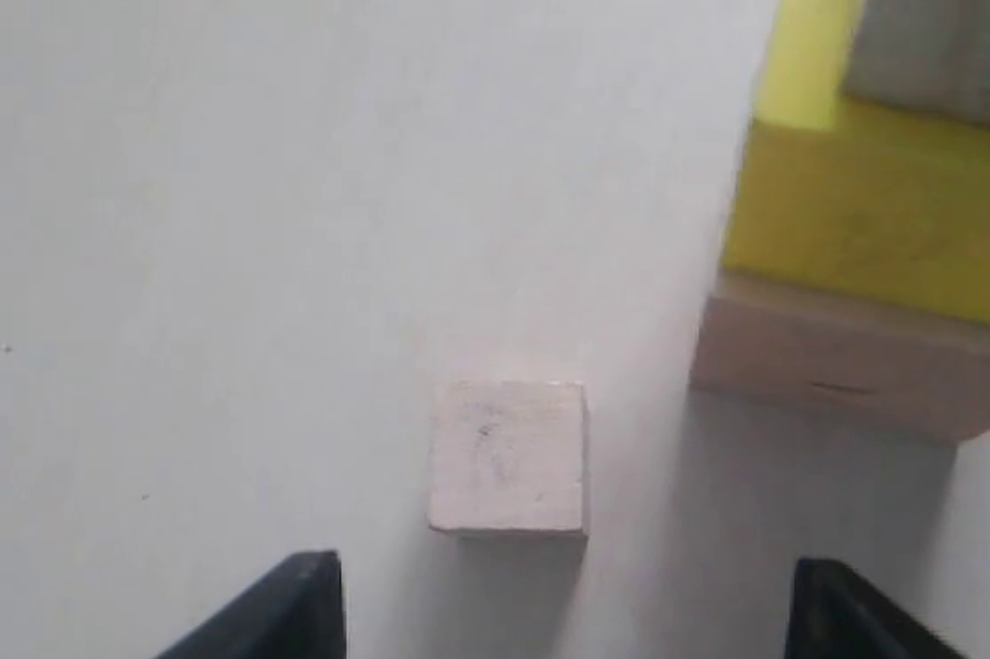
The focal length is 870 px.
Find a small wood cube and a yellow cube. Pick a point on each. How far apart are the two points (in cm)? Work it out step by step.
Small wood cube: pixel (507, 453), depth ≈ 22.6 cm
Yellow cube: pixel (950, 217), depth ≈ 14.4 cm
Gap across the image ≈ 9.0 cm
Depth gap = 22.6 - 14.4 = 8.2 cm
Distance = √(gap across the image² + depth gap²) = √(9.0² + 8.2²) = 12.2 cm
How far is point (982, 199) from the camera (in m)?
0.137
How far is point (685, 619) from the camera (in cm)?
25.0
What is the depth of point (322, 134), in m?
0.300
